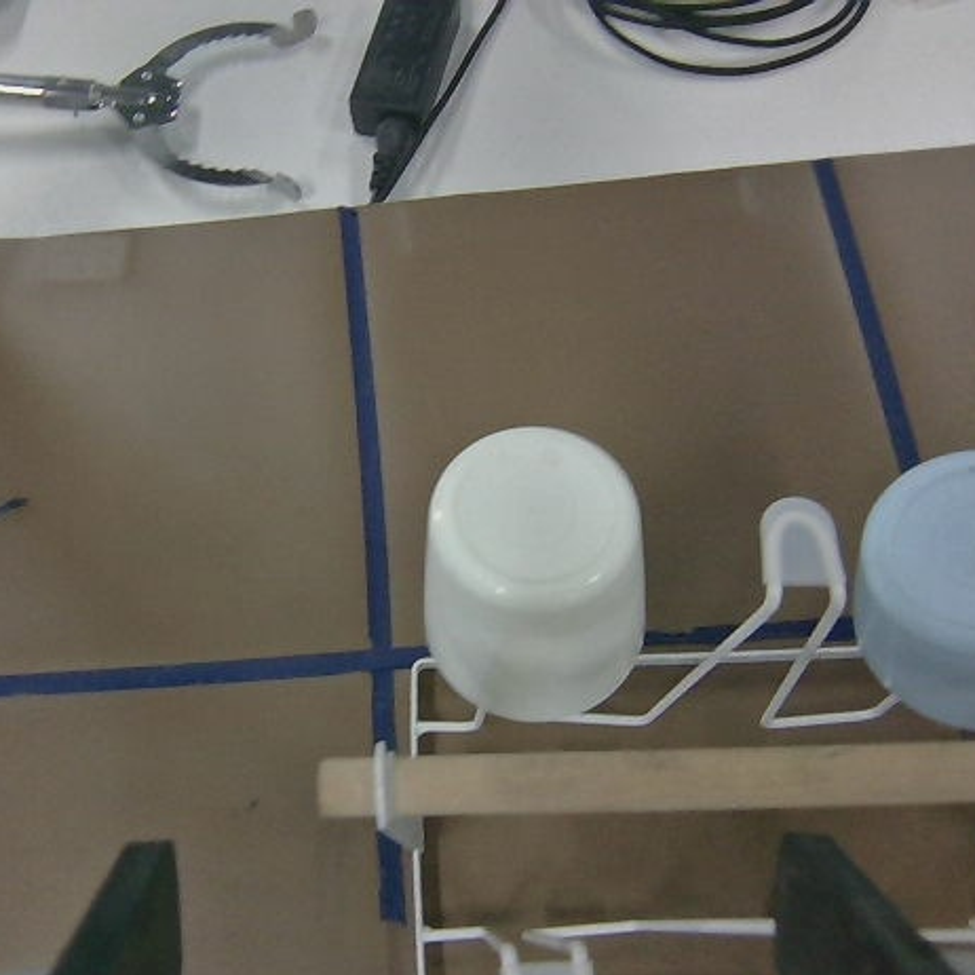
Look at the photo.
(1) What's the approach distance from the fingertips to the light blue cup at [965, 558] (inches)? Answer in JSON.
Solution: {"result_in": 4.2}
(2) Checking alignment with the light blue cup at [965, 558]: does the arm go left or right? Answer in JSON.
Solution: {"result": "right"}
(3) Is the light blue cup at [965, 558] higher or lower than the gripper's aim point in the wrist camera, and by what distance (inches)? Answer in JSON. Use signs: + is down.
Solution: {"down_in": -1.4}
